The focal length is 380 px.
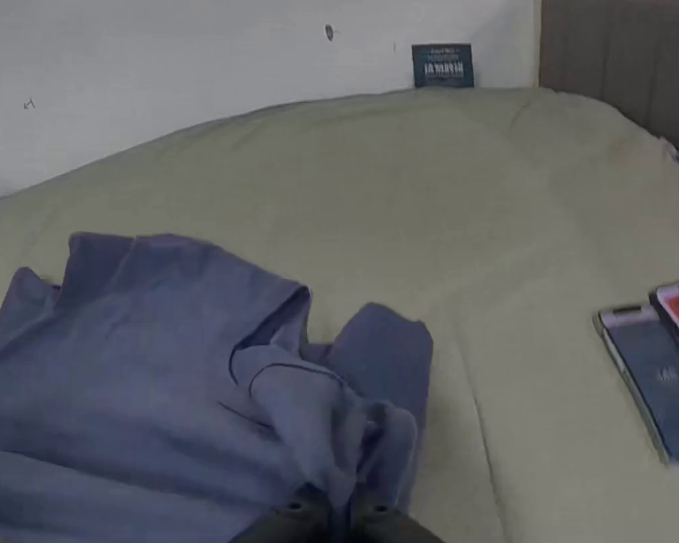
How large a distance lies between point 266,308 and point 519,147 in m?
0.449

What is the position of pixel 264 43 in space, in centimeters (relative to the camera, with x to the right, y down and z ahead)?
(-20.1, -62.9, 91.6)

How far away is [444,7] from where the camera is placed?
0.876m

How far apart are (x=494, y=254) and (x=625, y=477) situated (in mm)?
224

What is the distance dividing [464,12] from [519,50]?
200 millimetres

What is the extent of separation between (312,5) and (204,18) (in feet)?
0.941

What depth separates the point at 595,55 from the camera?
0.625 metres

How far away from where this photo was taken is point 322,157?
0.574m

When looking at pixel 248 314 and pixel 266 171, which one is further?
pixel 266 171

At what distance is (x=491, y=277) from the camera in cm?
31.4

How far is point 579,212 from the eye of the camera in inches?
14.53

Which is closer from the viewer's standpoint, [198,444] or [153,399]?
[198,444]

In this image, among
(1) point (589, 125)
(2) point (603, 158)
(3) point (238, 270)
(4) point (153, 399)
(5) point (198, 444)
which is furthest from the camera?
(1) point (589, 125)

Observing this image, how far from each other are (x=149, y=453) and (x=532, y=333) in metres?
0.286

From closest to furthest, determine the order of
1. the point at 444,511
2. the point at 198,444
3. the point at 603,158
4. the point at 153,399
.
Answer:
the point at 444,511 < the point at 198,444 < the point at 153,399 < the point at 603,158

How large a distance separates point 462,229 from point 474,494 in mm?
259

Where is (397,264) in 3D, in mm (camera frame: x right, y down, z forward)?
(53, -7, 344)

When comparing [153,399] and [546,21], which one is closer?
[153,399]

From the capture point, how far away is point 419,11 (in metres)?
0.884

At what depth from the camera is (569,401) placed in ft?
0.702

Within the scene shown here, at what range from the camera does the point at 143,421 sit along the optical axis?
223 mm

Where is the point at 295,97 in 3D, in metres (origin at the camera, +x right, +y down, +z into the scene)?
(-0.124, -0.496, 1.012)

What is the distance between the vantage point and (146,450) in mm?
206
